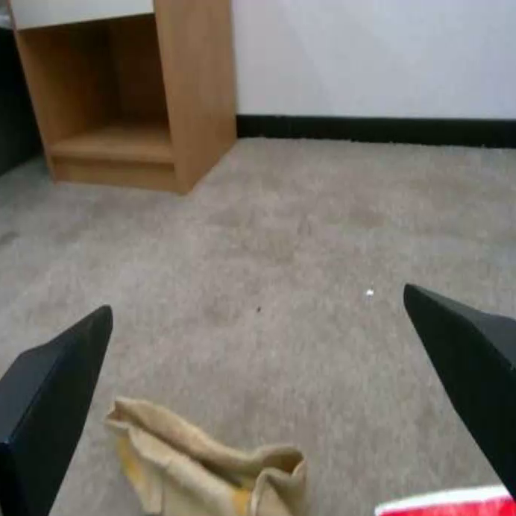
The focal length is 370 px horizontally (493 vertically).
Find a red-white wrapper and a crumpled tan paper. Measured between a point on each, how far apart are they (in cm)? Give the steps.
Red-white wrapper: pixel (462, 507), depth ~ 27.9 cm
Crumpled tan paper: pixel (208, 478), depth ~ 29.0 cm
Difference across the image ~ 19.5 cm
Depth difference = 29.0 - 27.9 = 1.1 cm
Straight-line distance = sqrt(difference across the image**2 + depth difference**2) = sqrt(19.5**2 + 1.1**2) = 19.5 cm
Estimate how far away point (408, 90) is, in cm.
83.7
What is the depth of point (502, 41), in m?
0.738
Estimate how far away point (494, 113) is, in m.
0.790
